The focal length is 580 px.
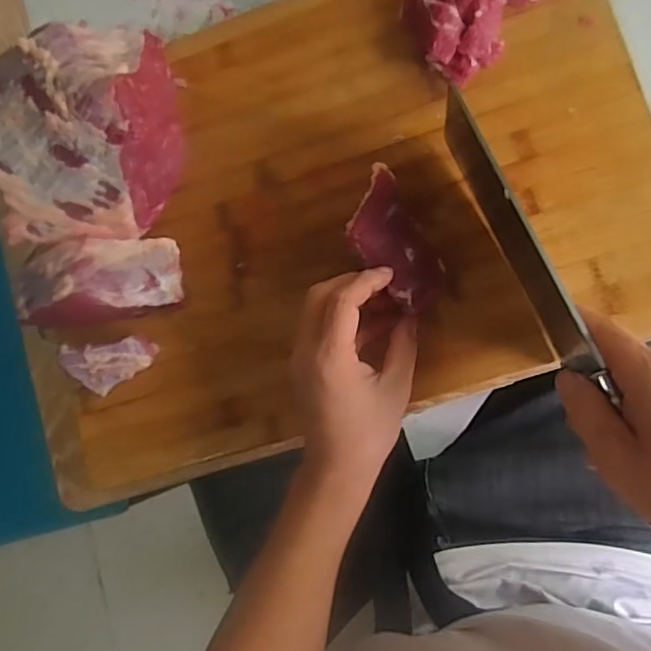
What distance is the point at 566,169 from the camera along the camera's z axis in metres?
0.42

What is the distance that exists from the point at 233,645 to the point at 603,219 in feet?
1.25

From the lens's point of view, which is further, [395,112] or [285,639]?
[395,112]

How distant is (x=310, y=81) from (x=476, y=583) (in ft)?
1.42

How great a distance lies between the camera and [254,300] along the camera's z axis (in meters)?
0.46

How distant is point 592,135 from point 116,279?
37.0 centimetres

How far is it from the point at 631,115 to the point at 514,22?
4.48 inches

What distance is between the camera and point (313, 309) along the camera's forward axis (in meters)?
0.38

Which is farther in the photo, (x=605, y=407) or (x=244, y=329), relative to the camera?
(x=244, y=329)

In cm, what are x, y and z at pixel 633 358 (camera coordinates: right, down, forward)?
(15.4, 1.6, 28.5)

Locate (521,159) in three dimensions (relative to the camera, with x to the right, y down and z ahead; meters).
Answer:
(0.148, -0.125, 0.431)

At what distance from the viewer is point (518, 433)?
21.30 inches

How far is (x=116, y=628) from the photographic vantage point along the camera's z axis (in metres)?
1.35

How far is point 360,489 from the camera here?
0.38 m

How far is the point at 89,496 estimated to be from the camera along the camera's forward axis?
50.6 cm

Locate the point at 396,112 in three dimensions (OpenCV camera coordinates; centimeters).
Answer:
(5.6, -16.8, 45.6)

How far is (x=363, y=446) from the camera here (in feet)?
1.23

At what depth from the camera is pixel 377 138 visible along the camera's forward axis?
1.505 feet

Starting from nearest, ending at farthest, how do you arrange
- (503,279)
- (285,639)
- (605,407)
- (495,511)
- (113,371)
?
1. (605,407)
2. (285,639)
3. (503,279)
4. (113,371)
5. (495,511)

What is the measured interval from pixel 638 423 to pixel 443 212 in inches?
8.44

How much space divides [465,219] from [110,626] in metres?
1.32

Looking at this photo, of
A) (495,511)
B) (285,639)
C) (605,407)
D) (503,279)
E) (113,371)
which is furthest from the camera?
(495,511)

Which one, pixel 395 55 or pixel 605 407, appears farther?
pixel 395 55
